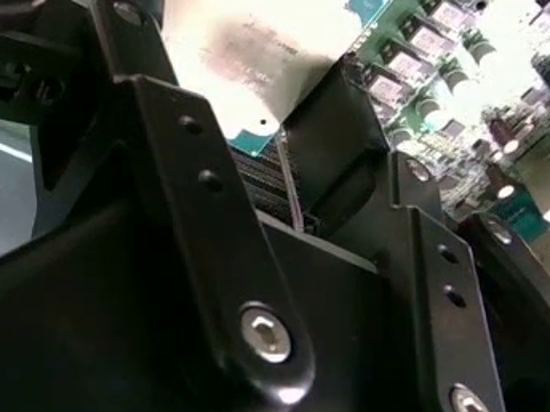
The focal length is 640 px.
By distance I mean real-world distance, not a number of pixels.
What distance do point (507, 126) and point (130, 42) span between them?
0.174 m

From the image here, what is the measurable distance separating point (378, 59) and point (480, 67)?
33 mm

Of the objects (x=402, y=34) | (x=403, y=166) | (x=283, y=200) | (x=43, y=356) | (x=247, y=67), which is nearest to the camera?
(x=43, y=356)

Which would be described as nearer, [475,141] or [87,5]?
[87,5]

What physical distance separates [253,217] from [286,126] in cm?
8.3

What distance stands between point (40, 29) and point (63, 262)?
0.181 ft

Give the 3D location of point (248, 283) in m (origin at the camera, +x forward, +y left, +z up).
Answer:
(0.074, 0.003, -0.009)

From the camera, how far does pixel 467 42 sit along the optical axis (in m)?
0.217

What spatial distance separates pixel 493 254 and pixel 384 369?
0.163 ft

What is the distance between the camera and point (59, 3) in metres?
0.115

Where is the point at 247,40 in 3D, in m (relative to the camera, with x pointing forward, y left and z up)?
(0.147, 0.007, 0.039)

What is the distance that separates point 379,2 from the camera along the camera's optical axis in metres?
0.148

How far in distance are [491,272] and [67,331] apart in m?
0.088

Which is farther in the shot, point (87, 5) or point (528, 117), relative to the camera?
point (528, 117)

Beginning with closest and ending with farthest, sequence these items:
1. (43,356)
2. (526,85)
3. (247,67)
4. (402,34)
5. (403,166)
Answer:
(43,356) → (403,166) → (247,67) → (402,34) → (526,85)

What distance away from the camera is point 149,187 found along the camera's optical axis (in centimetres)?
8.1

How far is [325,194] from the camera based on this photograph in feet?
0.471

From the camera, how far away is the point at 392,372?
8.7cm

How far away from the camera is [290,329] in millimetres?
72

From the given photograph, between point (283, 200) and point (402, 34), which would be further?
point (283, 200)

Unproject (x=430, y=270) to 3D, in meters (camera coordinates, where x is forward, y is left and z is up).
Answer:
(0.100, -0.023, -0.009)

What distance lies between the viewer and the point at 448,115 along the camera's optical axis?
23.7cm

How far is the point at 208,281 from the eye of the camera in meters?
0.070
